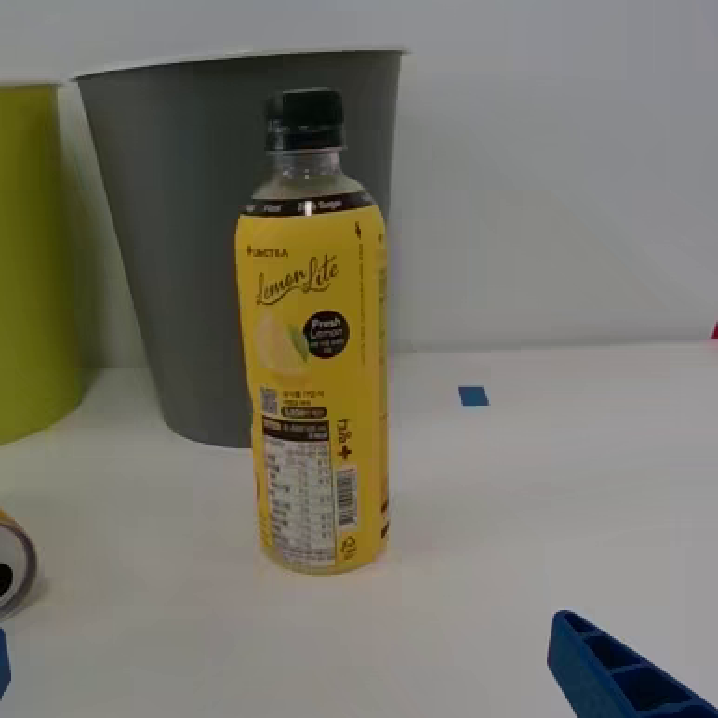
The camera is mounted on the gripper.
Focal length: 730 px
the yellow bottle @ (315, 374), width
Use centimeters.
6.1 cm
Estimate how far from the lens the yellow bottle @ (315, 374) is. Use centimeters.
30.0 cm
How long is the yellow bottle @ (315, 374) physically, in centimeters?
20.7 cm
